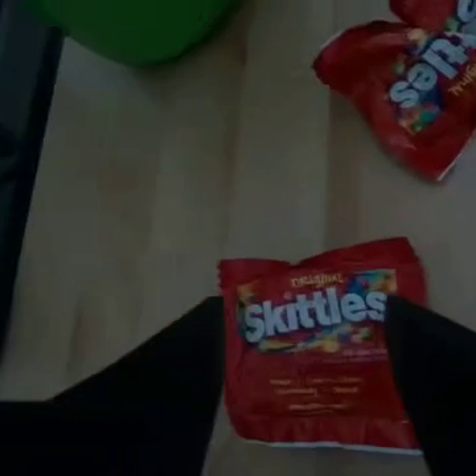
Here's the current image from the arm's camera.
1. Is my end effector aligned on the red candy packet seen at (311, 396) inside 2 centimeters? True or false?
false
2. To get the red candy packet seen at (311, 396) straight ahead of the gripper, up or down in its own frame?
down
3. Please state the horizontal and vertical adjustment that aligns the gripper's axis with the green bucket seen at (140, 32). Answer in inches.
left by 2.8 inches; up by 3.0 inches
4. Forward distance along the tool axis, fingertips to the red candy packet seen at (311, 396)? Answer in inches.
1.2 inches
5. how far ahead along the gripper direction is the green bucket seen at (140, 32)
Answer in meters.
0.129 meters
